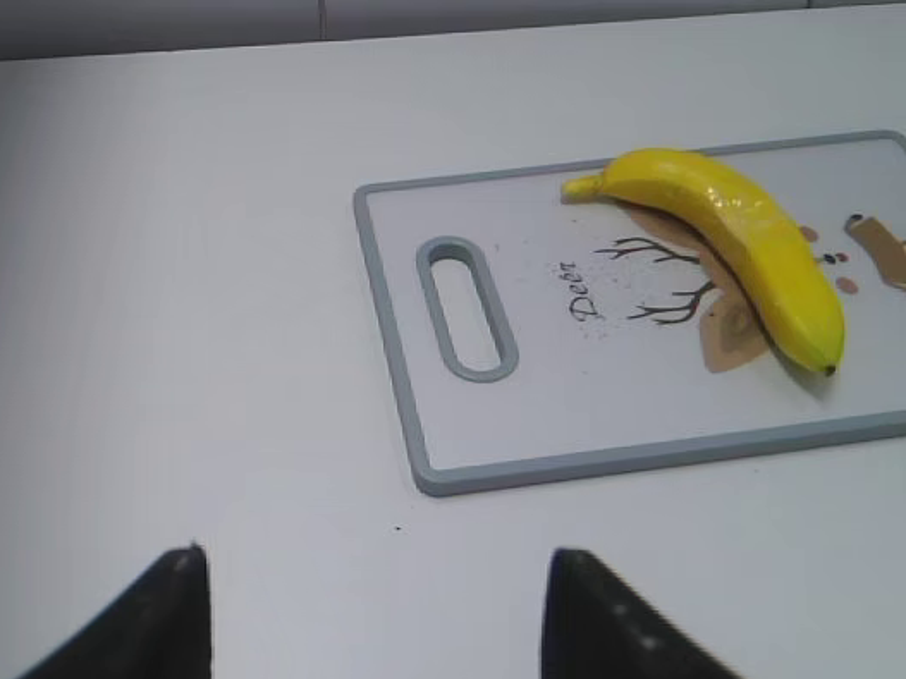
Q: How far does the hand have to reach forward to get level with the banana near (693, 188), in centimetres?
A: I'd say 38.9 centimetres.
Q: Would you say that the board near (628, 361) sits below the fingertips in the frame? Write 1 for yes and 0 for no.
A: 0.
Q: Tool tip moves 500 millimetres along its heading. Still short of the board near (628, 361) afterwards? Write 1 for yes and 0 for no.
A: 0
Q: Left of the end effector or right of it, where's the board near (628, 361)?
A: I'm going with right.
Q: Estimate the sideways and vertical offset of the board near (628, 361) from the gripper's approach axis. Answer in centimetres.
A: You'd move 13.4 centimetres to the right and 6.7 centimetres down.
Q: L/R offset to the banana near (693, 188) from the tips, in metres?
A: 0.184 metres to the right, roughly.
